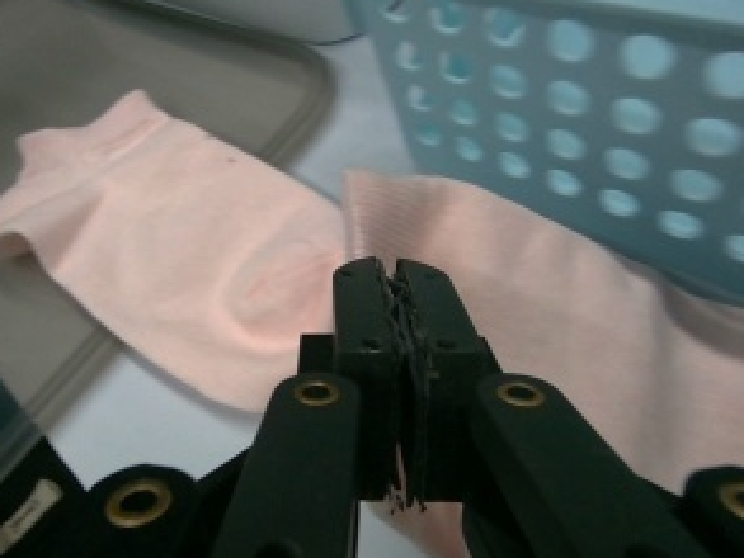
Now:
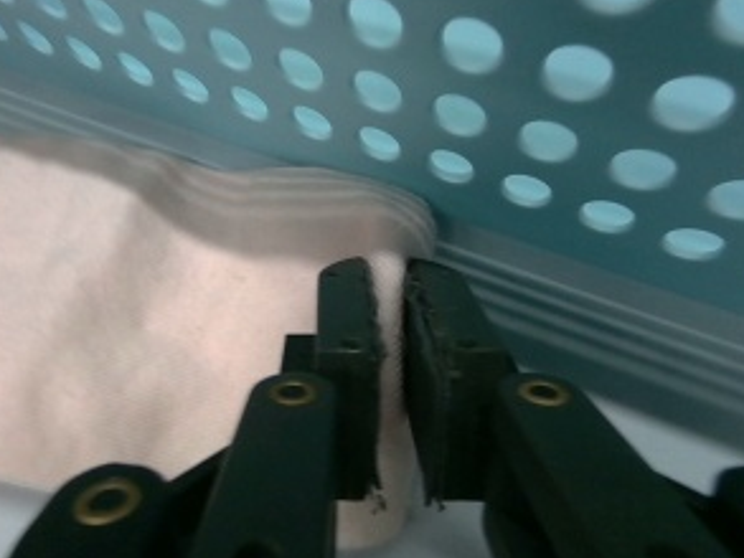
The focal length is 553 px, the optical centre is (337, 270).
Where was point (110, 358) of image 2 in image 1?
hidden
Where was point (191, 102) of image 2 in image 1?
[731, 260]
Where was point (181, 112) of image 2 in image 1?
[702, 264]
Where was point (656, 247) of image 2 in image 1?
out of view
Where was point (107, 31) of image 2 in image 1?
[684, 197]
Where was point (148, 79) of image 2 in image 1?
[687, 234]
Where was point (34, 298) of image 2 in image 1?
hidden
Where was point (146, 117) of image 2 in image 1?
[637, 256]
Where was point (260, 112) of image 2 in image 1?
out of view
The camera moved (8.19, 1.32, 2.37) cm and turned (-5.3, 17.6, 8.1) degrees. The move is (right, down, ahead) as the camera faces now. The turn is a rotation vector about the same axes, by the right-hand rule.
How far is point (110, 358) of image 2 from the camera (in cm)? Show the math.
Same point in image 1: hidden, so can't triangulate
Depth ≈ 9.8 cm
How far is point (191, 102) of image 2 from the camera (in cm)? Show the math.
Same point in image 1: (731, 260)
Lens distortion: small
Corrected for the turn = (731, 260) rotated by (5.3, -17.6, -8.1) degrees = (510, 176)
Disparity in x = 510 - 191 = 319 px
Pixels from centre = 510 - 337 = 173 px
Depth = (focal length × move right - pixels from centre × move ahead) / disparity = (553 × 8.19 - 173 × 2.37) / 319 = (4529.07 - 410.01) / 319 = 4119.06 / 319 = 12.9 cm
